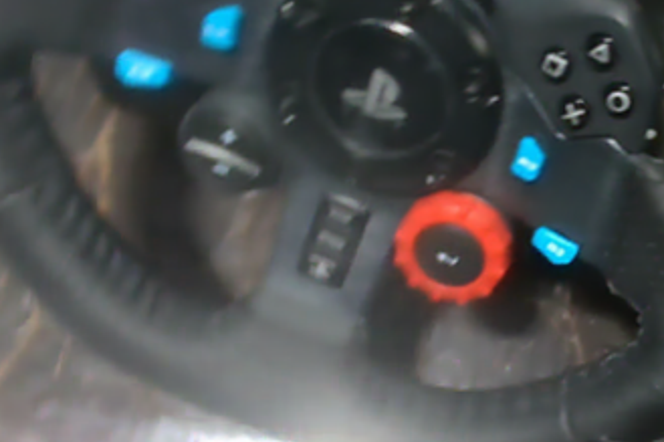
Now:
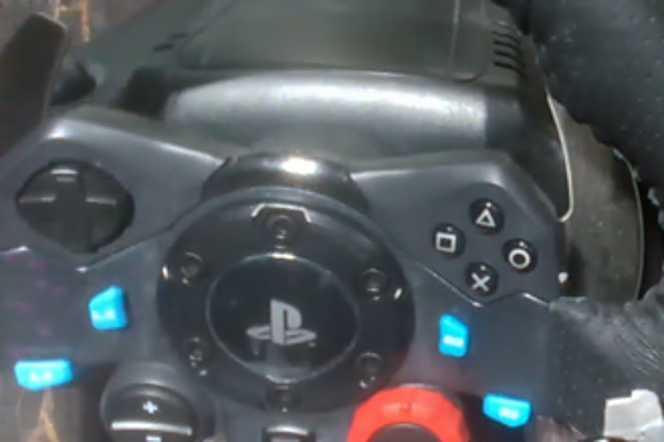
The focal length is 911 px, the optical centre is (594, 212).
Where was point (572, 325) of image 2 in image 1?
[643, 183]
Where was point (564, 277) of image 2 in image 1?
[651, 134]
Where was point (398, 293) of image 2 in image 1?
[492, 101]
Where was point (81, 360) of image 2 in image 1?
[181, 70]
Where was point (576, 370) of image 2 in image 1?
[632, 227]
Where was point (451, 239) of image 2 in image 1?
[559, 63]
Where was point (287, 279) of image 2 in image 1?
[397, 53]
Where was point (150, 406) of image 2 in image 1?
[229, 136]
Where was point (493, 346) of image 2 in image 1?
[561, 181]
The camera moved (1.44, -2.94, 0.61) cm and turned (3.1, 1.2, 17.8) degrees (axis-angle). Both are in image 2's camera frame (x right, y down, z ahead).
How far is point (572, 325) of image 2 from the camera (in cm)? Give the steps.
In image 1: (643, 183)
Lens distortion: small
Without the rotation = (643, 183) rotated by (-3.1, -1.2, -17.8) degrees = (621, 221)
Parallax in y = 221 - 325 = -104 px
Pixels from centre = 221 - 212 = 9 px
Depth = (focal length * move down - pixels from centre * move ahead) / parallax = (911 * (-2.94) - 9 * 0.61) / (-104) = (-2678.34 - 5.49) / (-104) = -2683.83 / (-104) = 25.8 cm
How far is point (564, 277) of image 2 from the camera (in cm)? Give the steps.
In image 1: (651, 134)
Lens distortion: small
Without the rotation = (651, 134) rotated by (-3.1, -1.2, -17.8) degrees = (613, 172)
Parallax in y = 172 - 277 = -105 px
Pixels from centre = 172 - 212 = -40 px
Depth = (focal length * move down - pixels from centre * move ahead) / parallax = (911 * (-2.94) - (-40) * 0.61) / (-105) = (-2678.34 - (-24.4)) / (-105) = -2653.94 / (-105) = 25.3 cm
